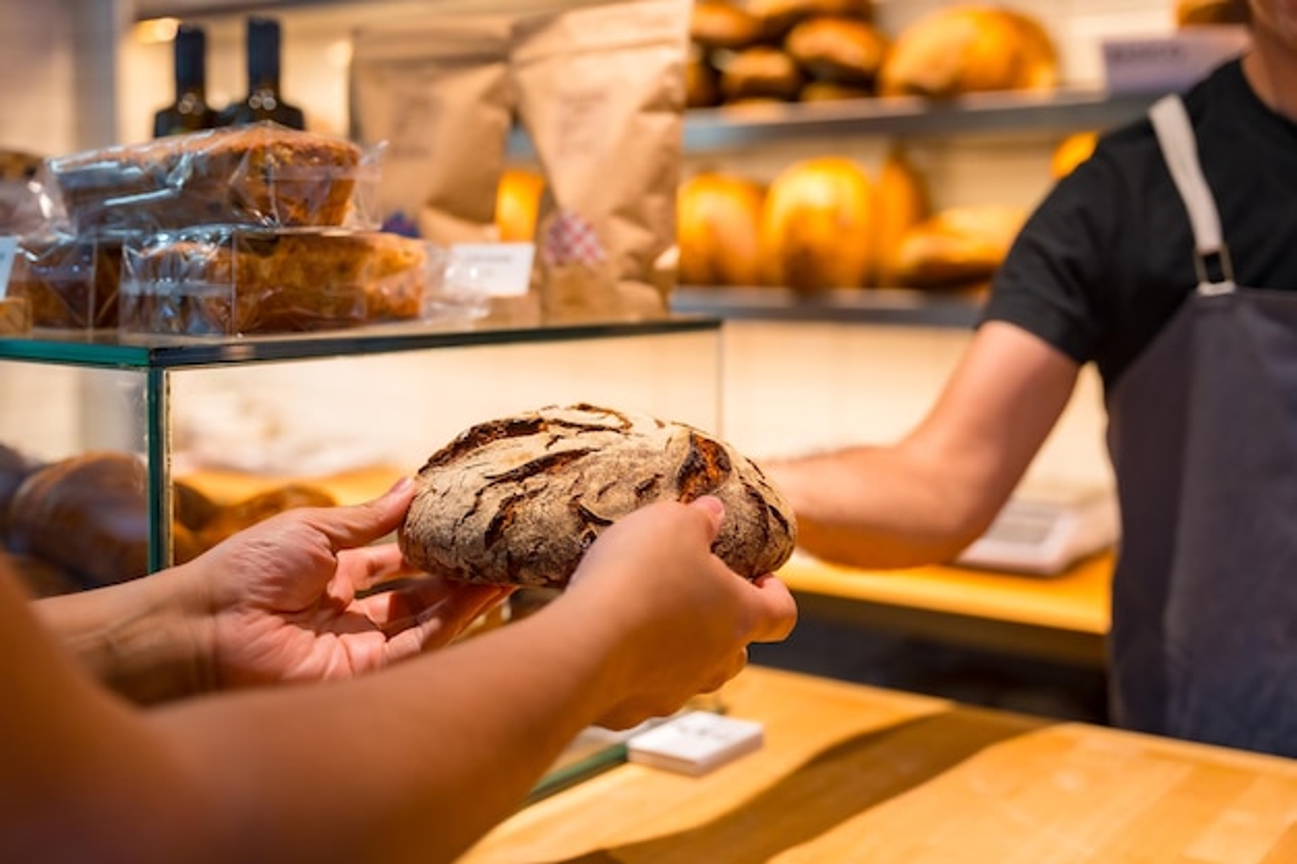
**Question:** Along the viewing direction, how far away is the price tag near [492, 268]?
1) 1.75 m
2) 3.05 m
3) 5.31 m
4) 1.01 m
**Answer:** 1)

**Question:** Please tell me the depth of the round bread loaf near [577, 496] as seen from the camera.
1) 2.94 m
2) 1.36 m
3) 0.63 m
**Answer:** 2)

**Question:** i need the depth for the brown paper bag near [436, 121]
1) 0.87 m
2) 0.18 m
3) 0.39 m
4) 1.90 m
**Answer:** 4)

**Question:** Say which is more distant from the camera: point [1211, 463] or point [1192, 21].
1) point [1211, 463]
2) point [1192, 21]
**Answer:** 2)

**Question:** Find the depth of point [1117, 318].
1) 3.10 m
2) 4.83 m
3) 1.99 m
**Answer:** 3)

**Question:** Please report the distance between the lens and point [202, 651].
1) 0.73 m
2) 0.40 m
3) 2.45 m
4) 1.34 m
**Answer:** 4)

